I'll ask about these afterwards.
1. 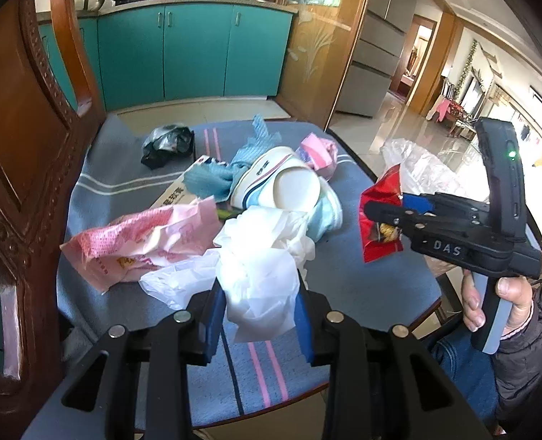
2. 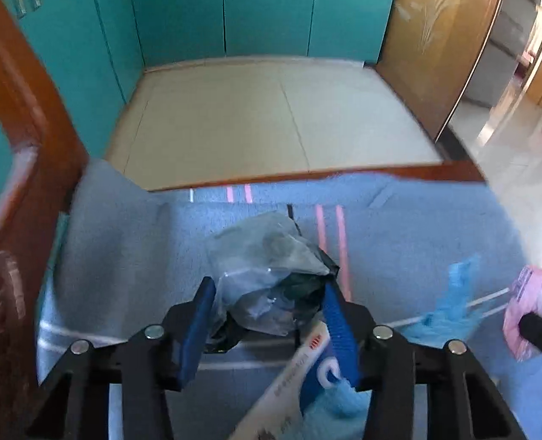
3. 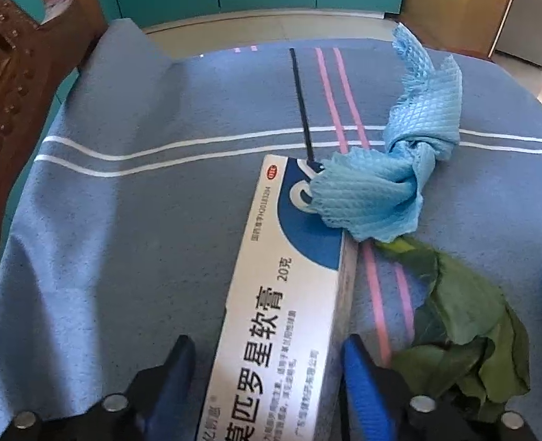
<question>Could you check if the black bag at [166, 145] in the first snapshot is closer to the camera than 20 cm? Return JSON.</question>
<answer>{"value": false}</answer>
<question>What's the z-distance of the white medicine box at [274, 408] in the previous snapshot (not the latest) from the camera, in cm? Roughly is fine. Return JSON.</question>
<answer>{"value_cm": 11}</answer>
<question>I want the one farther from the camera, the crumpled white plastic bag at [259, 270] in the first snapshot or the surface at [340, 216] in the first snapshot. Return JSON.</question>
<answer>{"value": "surface at [340, 216] in the first snapshot"}</answer>
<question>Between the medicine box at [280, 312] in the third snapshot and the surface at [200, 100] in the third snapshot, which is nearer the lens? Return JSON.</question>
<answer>{"value": "medicine box at [280, 312] in the third snapshot"}</answer>
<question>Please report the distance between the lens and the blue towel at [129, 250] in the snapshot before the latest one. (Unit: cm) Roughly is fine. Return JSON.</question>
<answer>{"value_cm": 15}</answer>
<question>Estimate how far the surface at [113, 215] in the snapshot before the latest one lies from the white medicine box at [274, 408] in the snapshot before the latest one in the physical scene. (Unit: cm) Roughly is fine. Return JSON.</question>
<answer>{"value_cm": 15}</answer>
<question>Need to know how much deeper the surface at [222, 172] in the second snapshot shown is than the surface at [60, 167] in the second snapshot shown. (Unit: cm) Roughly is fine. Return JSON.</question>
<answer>{"value_cm": 67}</answer>
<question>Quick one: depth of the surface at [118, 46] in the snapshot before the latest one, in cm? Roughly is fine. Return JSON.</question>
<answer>{"value_cm": 72}</answer>
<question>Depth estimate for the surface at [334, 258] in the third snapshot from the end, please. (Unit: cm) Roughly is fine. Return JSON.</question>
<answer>{"value_cm": 23}</answer>
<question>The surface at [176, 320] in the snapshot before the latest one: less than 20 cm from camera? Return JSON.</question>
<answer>{"value": true}</answer>
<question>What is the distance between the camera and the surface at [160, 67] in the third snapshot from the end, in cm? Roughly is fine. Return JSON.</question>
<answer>{"value_cm": 101}</answer>
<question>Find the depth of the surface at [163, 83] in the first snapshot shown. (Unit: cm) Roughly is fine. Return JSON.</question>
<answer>{"value_cm": 111}</answer>
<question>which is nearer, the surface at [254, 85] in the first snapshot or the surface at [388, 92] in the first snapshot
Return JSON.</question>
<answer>{"value": "surface at [254, 85] in the first snapshot"}</answer>
